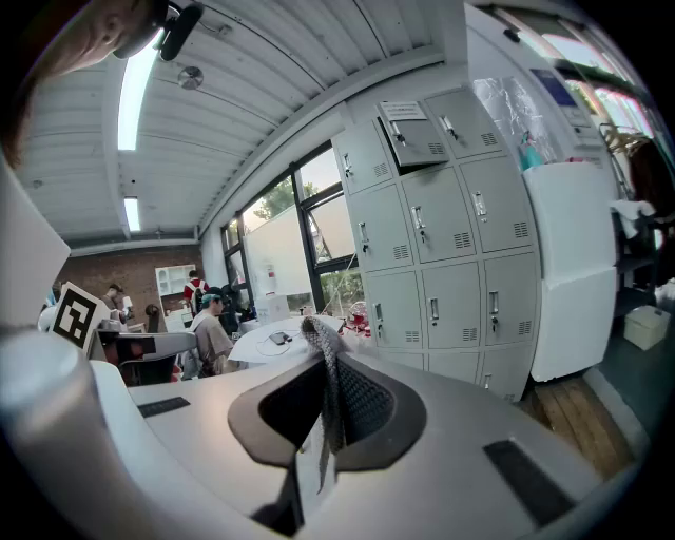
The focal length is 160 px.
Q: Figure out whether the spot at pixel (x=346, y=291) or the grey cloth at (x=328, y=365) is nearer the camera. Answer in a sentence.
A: I'd say the grey cloth at (x=328, y=365).
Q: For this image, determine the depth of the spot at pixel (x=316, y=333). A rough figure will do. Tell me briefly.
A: 0.11 meters.
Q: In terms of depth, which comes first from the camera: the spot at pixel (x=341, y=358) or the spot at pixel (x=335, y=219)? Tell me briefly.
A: the spot at pixel (x=341, y=358)
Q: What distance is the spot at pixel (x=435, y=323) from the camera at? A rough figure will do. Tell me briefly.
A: Close to 0.71 meters.
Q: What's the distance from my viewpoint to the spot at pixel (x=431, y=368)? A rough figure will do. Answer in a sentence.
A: Its depth is about 0.72 meters.
